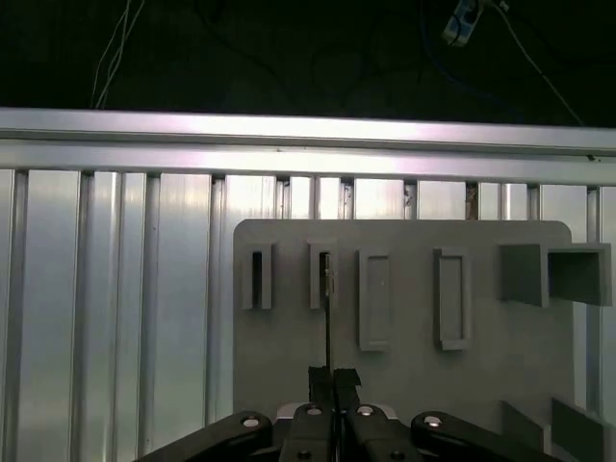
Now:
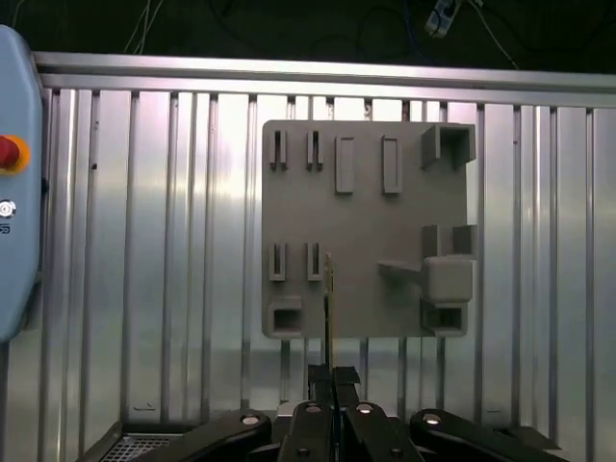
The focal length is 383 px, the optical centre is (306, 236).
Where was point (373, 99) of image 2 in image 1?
[420, 180]
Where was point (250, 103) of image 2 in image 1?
[215, 184]
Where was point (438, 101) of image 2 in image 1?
[525, 183]
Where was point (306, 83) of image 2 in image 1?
[307, 153]
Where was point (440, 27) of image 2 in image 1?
[460, 35]
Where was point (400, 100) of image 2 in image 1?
[464, 182]
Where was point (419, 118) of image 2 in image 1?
[493, 211]
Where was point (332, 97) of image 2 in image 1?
[351, 178]
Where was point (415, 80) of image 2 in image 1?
[486, 148]
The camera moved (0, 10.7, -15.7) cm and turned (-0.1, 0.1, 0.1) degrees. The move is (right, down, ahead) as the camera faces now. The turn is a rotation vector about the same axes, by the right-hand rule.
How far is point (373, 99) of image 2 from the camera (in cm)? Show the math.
Match in image 1: (420, 180)
Lens distortion: small
With the camera's turn undone = (420, 180) rotated by (0.1, -0.1, -0.1) degrees = (419, 179)
Disparity in y = 179 − 99 = 80 px
Pixels from centre = 179 − 236 = -57 px
Depth = (focal length × move down − pixels from centre × move ahead) / disparity = (383 × 10.7 − (-57) × (-15.7)) / 80 = (4098.1 − 894.9) / 80 = 3203.2 / 80 = 40.0 cm
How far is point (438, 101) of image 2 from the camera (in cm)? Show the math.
Match in image 1: (525, 183)
Lens distortion: small
With the camera's turn undone = (525, 183) rotated by (0.1, -0.1, -0.1) degrees = (524, 182)
Disparity in x = 524 − 438 = 86 px
Pixels from centre = 524 − 306 = 218 px
Depth = (focal length × move right − pixels from centre × move ahead) / disparity = (383 × 0 − 218 × (-15.7)) / 86 = (0 − (-3422.6)) / 86 = 3422.6 / 86 = 39.8 cm
